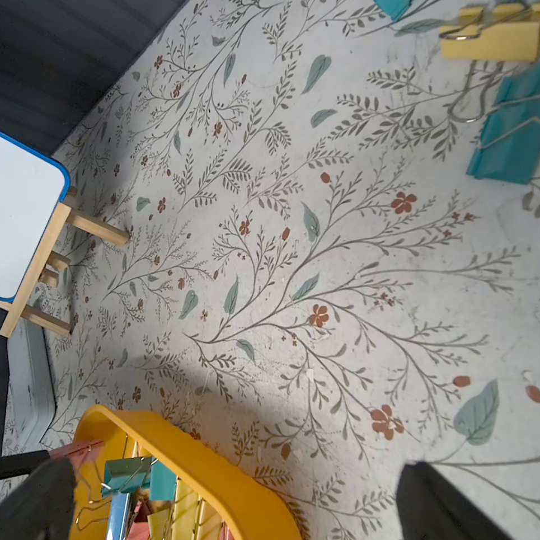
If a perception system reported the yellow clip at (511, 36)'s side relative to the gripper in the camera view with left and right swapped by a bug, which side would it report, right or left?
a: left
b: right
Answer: a: left
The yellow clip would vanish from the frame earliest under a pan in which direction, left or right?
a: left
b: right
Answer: a: left
